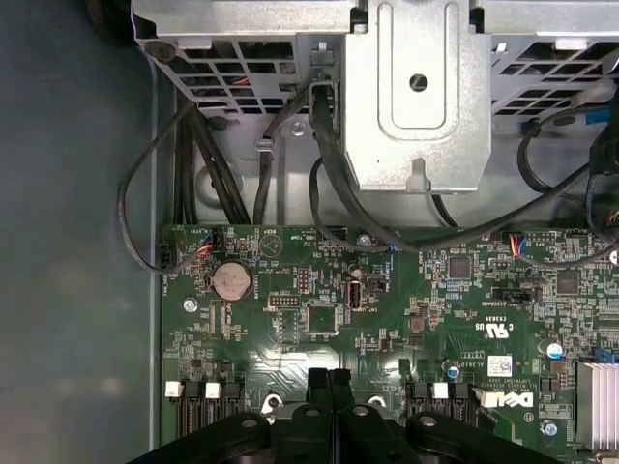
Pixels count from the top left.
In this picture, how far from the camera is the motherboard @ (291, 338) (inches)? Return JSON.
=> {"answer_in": 8.2}
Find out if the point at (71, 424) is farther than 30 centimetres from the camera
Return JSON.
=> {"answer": false}
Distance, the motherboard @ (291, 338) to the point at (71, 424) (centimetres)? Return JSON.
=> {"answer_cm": 10.6}
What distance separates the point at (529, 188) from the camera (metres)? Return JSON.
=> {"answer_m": 0.219}
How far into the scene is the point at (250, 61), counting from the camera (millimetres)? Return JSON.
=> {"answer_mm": 151}
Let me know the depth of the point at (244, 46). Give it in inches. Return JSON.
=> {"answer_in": 5.5}
